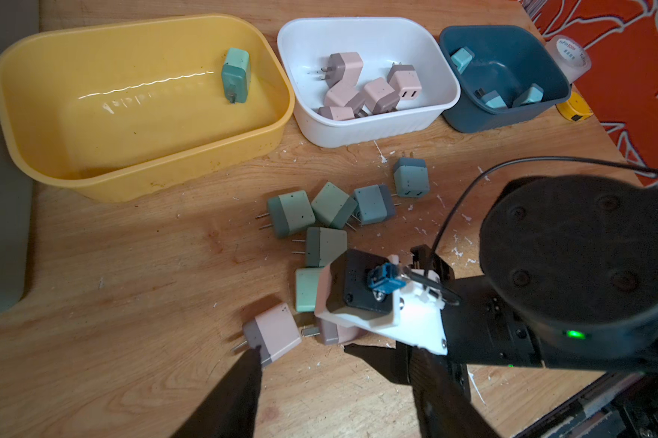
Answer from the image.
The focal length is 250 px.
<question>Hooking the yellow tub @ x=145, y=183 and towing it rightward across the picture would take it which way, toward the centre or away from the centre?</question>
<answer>toward the centre</answer>
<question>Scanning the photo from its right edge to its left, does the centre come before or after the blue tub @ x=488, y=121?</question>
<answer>after</answer>
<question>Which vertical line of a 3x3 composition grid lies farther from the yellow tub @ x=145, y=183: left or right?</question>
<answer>right</answer>
